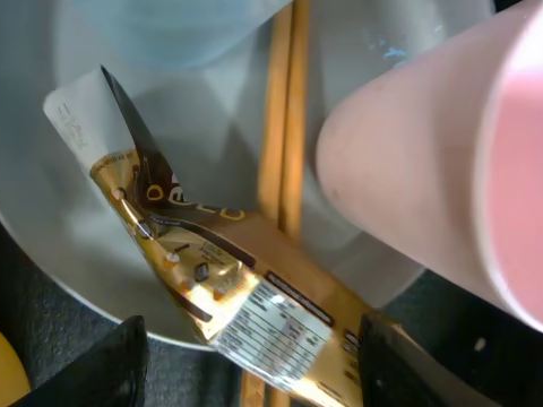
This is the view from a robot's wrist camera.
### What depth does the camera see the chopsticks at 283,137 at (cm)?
About 13.5 cm.

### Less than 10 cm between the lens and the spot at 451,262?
Yes.

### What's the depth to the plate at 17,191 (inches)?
About 4.3 in.

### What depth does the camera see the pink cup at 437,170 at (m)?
About 0.076 m.

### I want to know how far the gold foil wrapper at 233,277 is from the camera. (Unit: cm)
About 10.2 cm.

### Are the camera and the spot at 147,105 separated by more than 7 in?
No.

